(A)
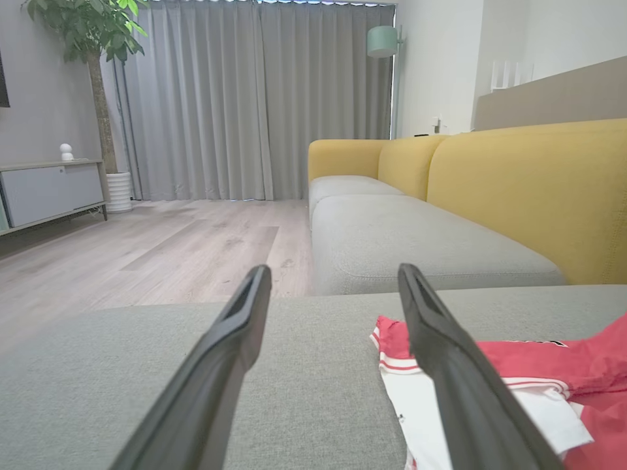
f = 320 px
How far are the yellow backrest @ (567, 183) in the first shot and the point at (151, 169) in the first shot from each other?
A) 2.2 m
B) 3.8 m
B
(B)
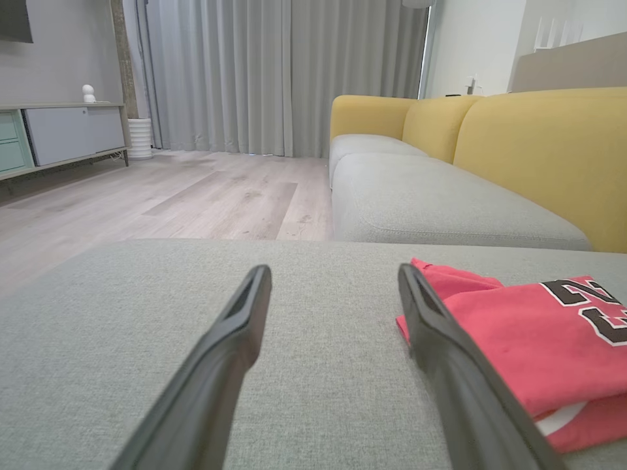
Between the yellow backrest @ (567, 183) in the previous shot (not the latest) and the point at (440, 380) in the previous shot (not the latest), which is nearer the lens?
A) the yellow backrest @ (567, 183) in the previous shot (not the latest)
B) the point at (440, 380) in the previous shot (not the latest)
B
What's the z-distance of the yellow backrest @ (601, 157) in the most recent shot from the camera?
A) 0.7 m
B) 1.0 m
A
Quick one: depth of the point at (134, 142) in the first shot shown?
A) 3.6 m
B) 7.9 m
A
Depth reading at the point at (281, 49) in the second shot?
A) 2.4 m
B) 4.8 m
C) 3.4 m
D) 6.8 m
C
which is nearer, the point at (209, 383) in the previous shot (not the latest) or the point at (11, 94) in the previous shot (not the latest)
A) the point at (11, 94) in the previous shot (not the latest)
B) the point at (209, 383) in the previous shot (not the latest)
B
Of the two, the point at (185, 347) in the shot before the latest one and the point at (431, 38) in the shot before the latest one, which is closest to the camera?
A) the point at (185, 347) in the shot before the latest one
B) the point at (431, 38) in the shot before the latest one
A
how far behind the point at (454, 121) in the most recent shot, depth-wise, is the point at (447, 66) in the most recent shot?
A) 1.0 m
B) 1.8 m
A
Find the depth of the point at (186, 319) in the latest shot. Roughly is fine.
0.3 m
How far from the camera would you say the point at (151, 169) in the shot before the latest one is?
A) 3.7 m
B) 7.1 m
A
